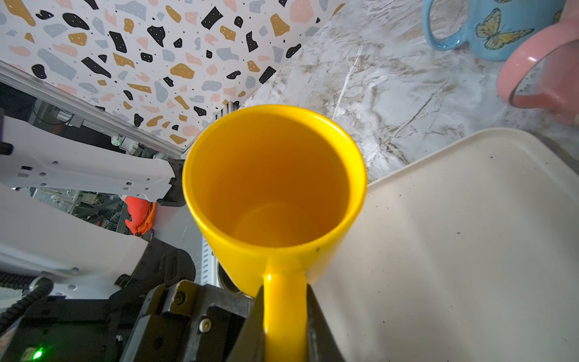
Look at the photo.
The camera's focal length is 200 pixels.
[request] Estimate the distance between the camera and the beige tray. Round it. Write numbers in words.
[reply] twenty centimetres
